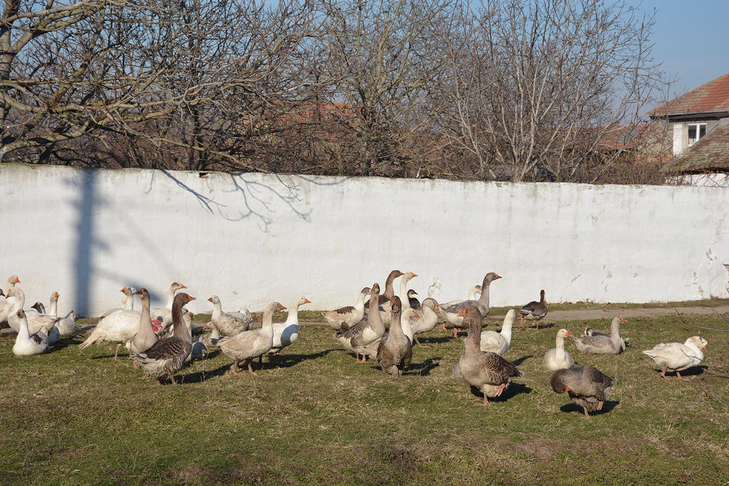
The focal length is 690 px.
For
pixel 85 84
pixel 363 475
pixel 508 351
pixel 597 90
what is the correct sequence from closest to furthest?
pixel 363 475, pixel 508 351, pixel 85 84, pixel 597 90

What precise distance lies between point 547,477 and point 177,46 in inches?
493

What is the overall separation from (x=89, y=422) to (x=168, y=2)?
10.3 metres

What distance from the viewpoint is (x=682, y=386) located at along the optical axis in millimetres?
9883

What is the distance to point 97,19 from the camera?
14.7 metres

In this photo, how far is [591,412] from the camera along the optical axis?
8445 mm

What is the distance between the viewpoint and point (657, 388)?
9.70 metres

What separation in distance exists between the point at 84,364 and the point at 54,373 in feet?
2.17

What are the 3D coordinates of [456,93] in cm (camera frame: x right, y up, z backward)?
(257, 417, -1925)

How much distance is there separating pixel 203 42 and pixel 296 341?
24.2 feet

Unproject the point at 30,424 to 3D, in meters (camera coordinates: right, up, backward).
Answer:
(-3.57, -1.94, -7.38)

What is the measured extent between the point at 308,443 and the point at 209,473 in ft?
4.04

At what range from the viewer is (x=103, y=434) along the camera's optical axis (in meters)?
7.20

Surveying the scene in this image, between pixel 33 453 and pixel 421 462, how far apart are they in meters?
3.66

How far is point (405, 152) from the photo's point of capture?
1958 centimetres

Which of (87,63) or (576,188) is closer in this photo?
(87,63)

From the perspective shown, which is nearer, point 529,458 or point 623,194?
point 529,458

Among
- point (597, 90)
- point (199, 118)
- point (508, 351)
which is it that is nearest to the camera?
point (508, 351)

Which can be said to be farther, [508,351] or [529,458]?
[508,351]

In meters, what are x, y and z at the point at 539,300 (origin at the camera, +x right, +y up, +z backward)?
(4.53, -1.49, -17.91)

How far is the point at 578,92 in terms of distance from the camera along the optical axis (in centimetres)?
1911

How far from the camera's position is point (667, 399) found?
30.0 feet

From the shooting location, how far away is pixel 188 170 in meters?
15.2
